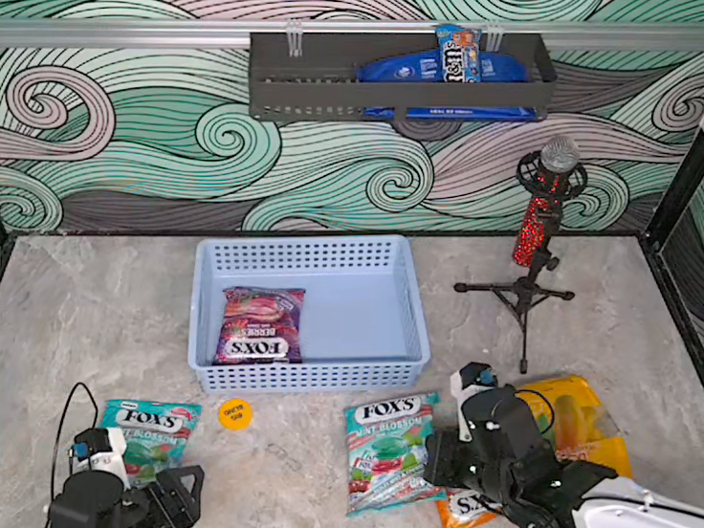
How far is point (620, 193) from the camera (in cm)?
121.7
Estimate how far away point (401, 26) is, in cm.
97.4
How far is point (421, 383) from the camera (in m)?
1.009
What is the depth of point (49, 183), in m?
1.198
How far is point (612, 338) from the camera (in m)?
1.102
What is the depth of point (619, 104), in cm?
108.5
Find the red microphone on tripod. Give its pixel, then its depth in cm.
(548, 177), 97.7 cm
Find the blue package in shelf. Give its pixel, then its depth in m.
(414, 66), 0.949 m
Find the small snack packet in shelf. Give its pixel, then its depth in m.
(460, 46), 0.924 m
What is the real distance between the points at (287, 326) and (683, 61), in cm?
70.6
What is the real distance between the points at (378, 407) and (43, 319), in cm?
55.3
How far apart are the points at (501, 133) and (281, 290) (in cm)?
43.8
